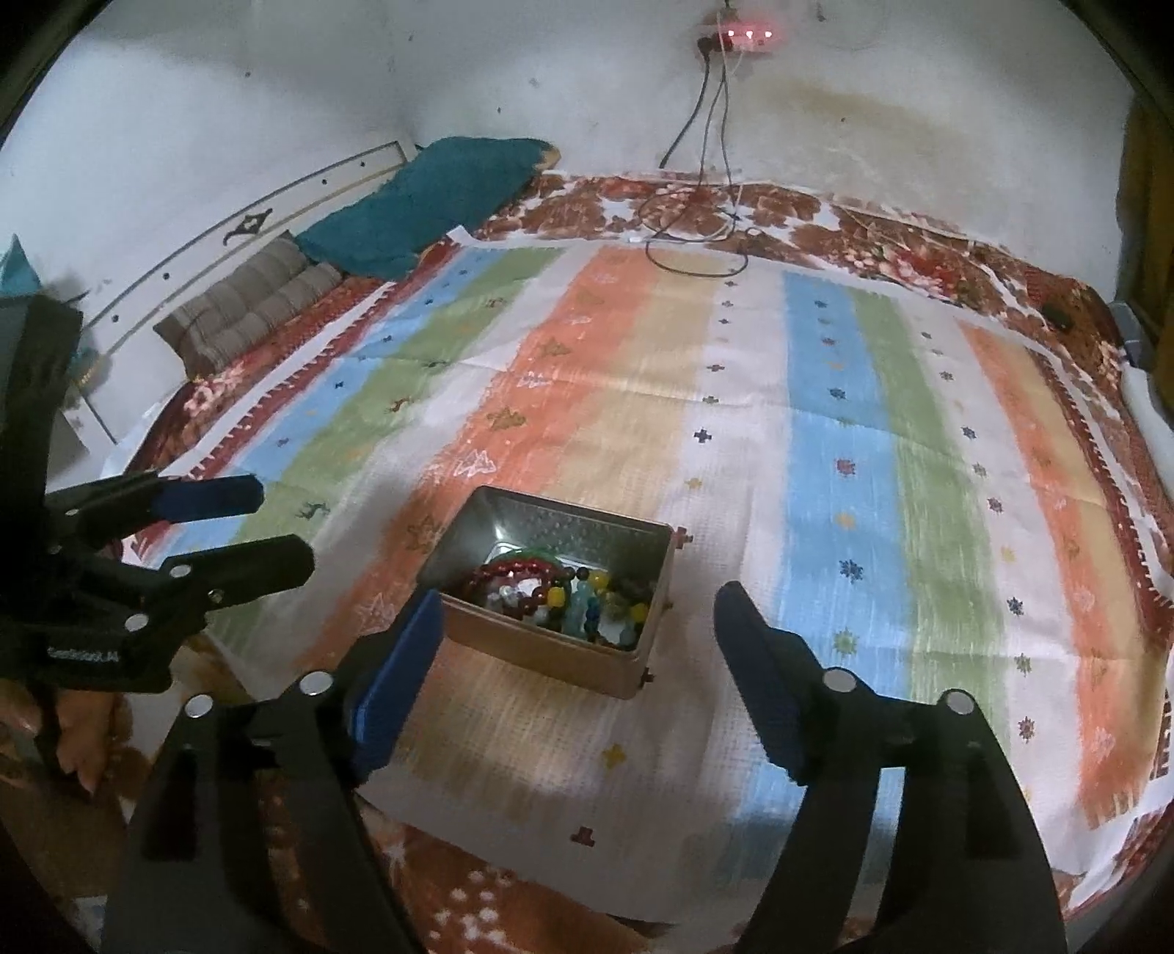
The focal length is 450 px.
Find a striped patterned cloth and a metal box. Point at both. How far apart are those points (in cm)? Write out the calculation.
Striped patterned cloth: pixel (899, 472), depth ~ 35.9 cm
Metal box: pixel (495, 521), depth ~ 32.9 cm
Gap across the image ~ 37.0 cm
Depth gap = 35.9 - 32.9 = 3.0 cm
Distance = sqrt(gap across the image**2 + depth gap**2) = sqrt(37.0**2 + 3.0**2) = 37.1 cm
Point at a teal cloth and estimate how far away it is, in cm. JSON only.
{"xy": [458, 180], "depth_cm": 83.8}
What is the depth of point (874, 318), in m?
0.55
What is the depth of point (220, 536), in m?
0.36
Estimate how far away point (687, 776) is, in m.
0.21
